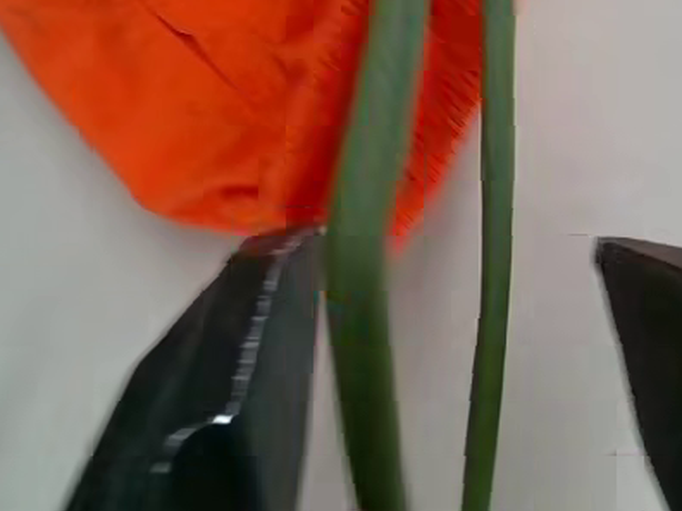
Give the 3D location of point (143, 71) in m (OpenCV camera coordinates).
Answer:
(-0.049, -0.046, 0.173)

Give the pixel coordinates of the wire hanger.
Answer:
(388, 141)

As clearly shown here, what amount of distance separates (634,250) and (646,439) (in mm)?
24

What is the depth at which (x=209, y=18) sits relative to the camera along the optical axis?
170mm

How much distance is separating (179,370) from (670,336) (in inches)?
2.06

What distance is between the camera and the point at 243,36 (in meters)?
0.168

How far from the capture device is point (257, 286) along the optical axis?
0.245 ft

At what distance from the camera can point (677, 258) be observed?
0.078 metres

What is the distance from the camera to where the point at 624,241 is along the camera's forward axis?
9.4 cm

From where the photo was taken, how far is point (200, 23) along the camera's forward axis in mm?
171

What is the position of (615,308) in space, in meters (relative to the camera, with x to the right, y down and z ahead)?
(0.039, 0.008, 0.094)

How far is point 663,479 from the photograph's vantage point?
0.254 feet

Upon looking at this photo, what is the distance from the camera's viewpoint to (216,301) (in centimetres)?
7.4
